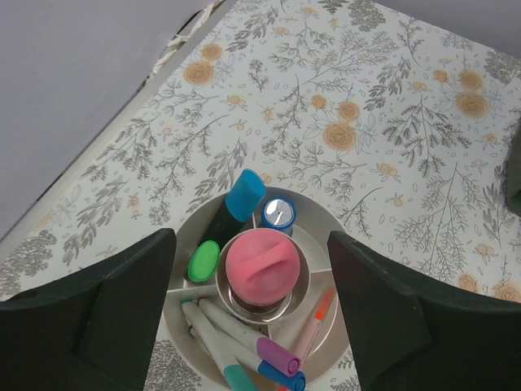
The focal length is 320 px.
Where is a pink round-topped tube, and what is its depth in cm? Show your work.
Pixel: (258, 264)
Edges: (262, 228), (262, 305)
Size in the image = 305 − 228 = 77 px
Physical size ≈ 4.3 cm
Distance = focal length × physical size ÷ size in the image = 320 × 4.3 ÷ 77 = 17.9 cm
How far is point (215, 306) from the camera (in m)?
0.247
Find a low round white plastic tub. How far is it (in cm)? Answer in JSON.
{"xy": [313, 224], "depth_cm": 28.0}
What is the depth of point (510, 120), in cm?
39.7
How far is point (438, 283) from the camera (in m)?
0.085
